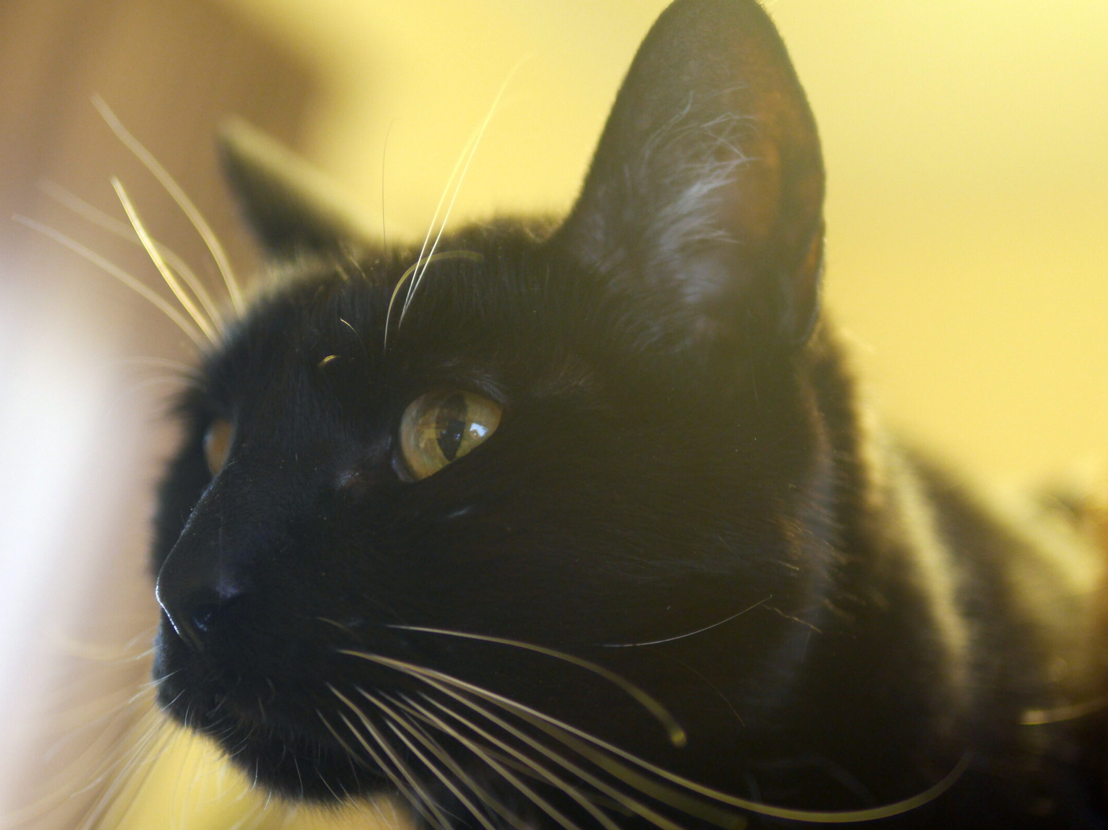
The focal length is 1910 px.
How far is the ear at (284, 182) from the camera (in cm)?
35.5
